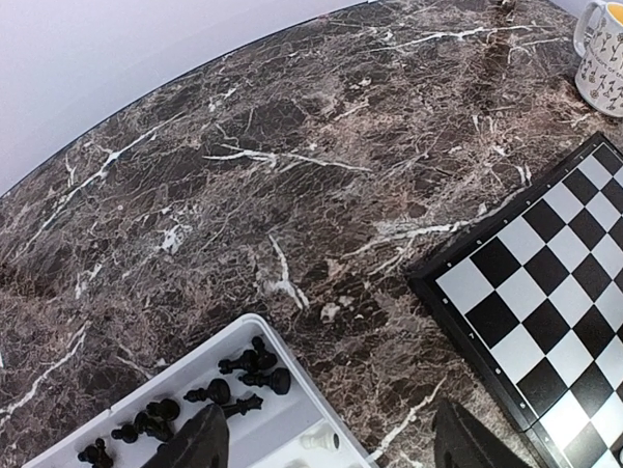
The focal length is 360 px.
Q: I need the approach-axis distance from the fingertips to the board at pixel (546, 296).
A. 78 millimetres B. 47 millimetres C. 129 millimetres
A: C
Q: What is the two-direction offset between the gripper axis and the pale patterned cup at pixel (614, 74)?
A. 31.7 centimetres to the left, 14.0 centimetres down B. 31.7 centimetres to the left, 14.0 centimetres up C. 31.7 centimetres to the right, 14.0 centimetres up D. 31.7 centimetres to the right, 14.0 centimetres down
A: C
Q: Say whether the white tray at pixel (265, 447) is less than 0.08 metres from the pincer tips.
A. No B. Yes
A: A
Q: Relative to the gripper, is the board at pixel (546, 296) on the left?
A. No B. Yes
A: A
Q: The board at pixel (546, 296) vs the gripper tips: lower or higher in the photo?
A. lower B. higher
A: B
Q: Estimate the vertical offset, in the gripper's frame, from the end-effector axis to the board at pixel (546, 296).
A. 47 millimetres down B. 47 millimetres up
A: A
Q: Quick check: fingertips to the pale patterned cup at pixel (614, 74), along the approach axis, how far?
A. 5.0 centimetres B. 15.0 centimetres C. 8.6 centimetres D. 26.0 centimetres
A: D
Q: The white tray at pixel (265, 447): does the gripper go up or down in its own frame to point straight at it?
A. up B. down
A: B
